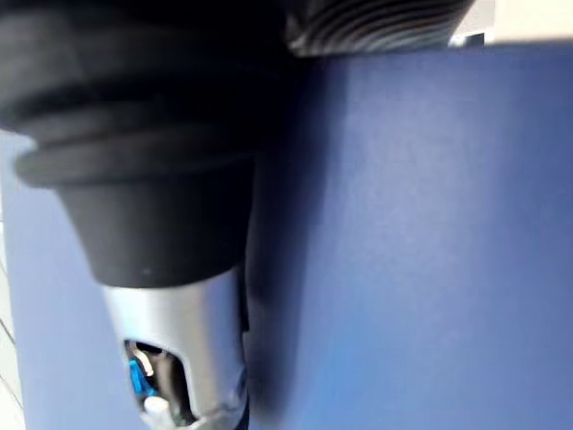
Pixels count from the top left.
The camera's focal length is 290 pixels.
How far from the camera would you say point (x=440, y=67) is? [mm] A rough figure will do. Just the number.
=> 63
What distance separates point (x=453, y=65) from point (x=477, y=175)? [mm] A rough figure will do. Just the number.
=> 25
If I'm looking through this camera, how far away is point (x=460, y=369)? [mm] A rough figure will do. Just the number.
=> 89
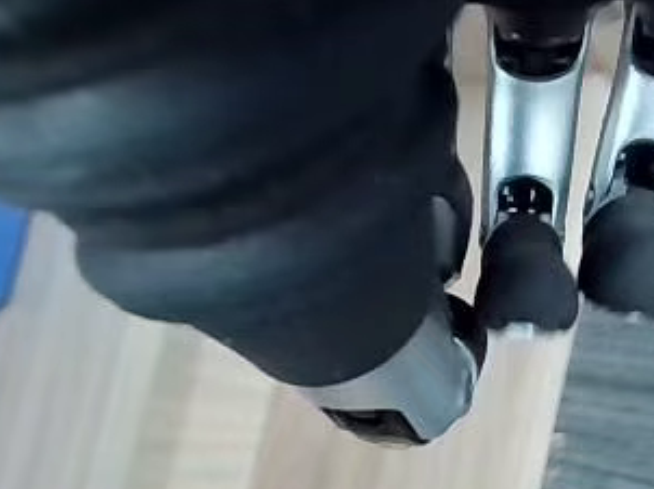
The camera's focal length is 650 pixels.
How far from the camera would you say point (x=232, y=451) is? [mm] A rough figure will do. Just the number.
=> 772
What distance separates point (x=191, y=221) from point (x=284, y=364)? [mm] A rough figure will do. Just the number.
=> 30
If I'm looking through this camera, how far away is point (x=423, y=472)? [mm] A rough figure will do. Just the number.
=> 653
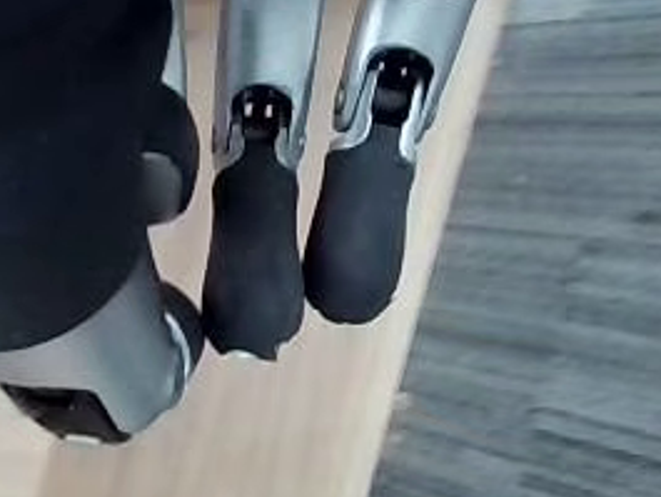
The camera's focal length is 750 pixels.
How far from the camera would you say point (x=520, y=358) is? [mm] A rough figure will do. Just the number.
=> 684
What distance separates point (x=73, y=208) from point (x=545, y=443)? [mm] A rough figure will do. Just the number.
=> 636
If I'm looking through this camera, how far away is point (x=73, y=208)? [mm] A rough figure will do. Just the number.
=> 70
